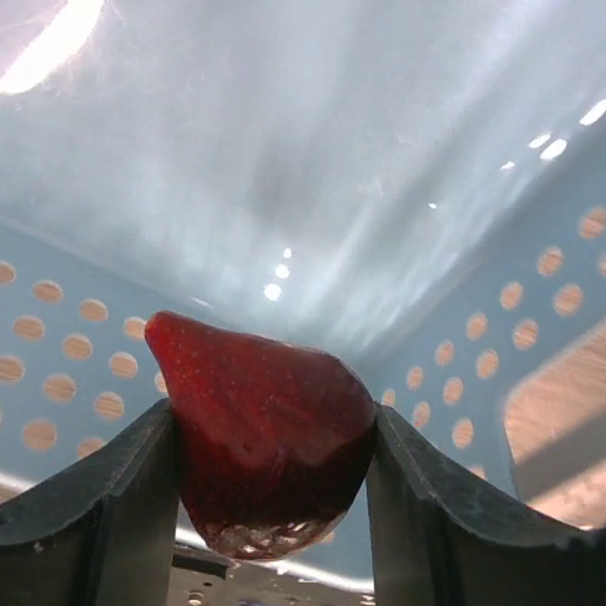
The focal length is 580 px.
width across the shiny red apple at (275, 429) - 45 millimeters
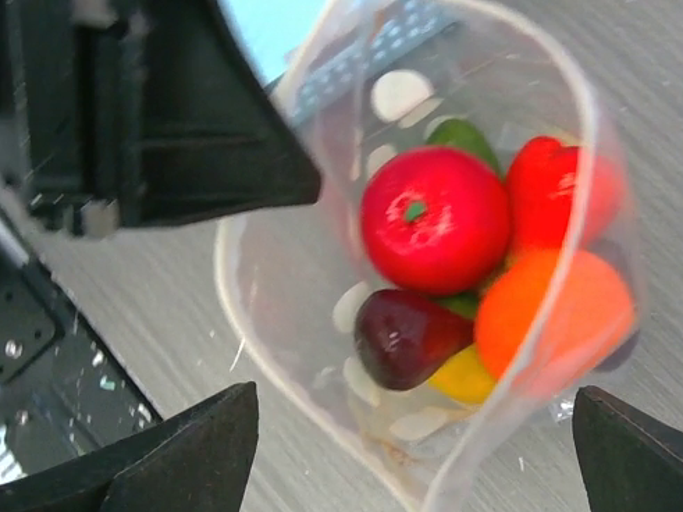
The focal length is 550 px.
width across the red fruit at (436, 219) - 74 millimeters
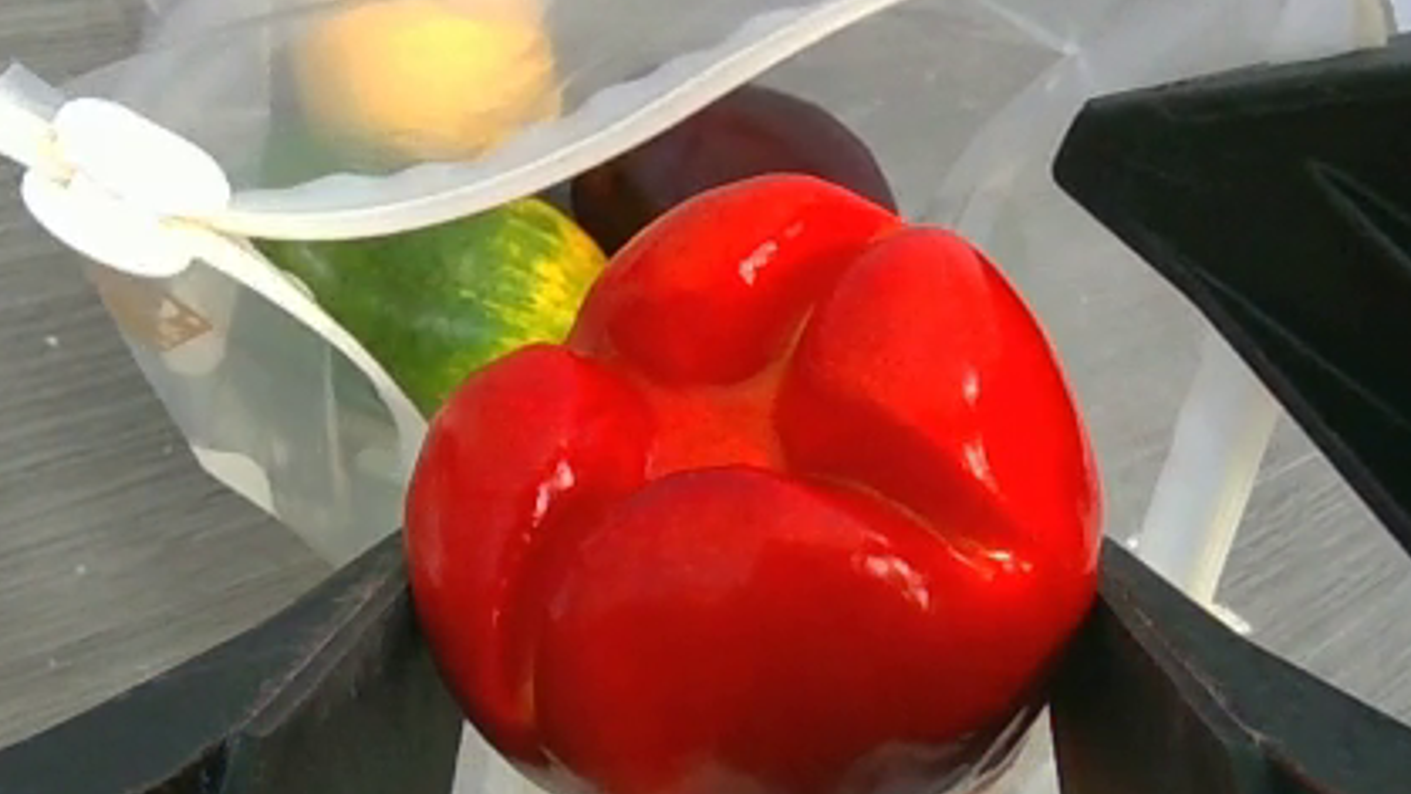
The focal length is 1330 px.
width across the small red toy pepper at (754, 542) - 60 millimeters
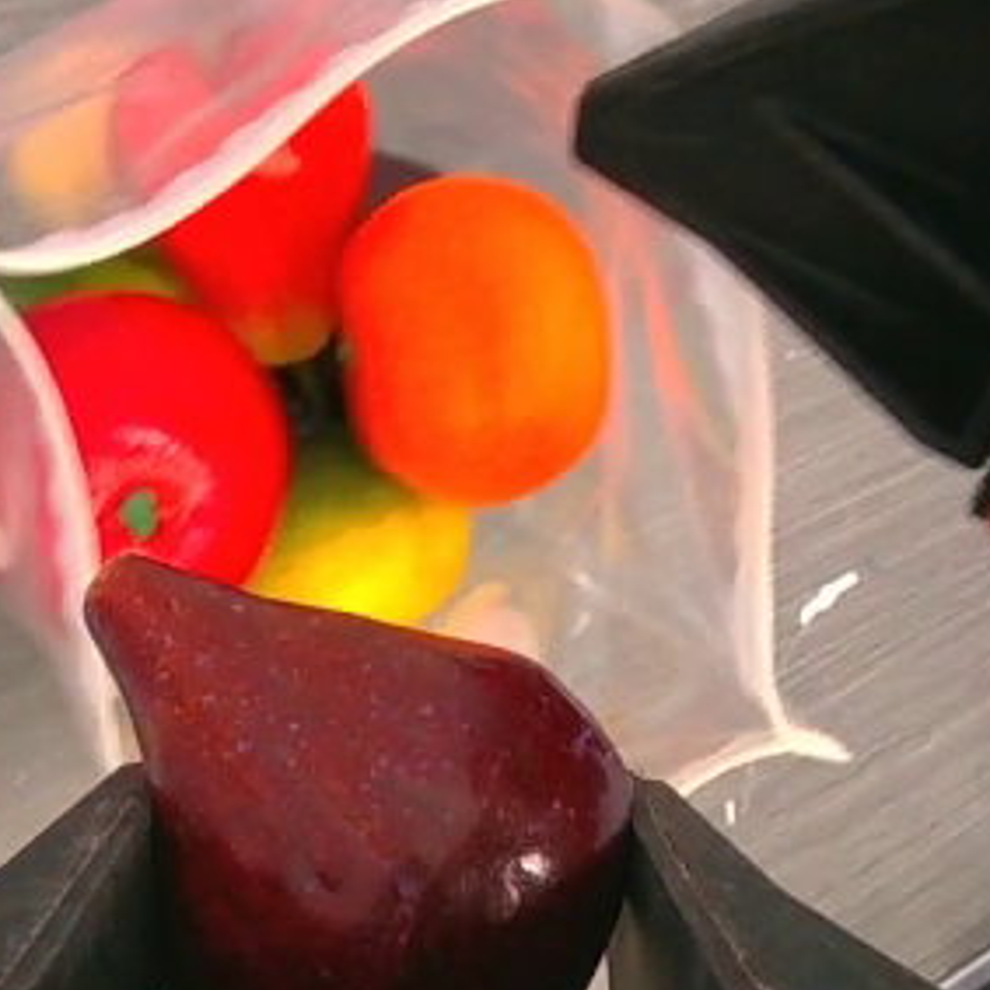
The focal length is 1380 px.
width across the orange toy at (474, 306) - 58 millimeters
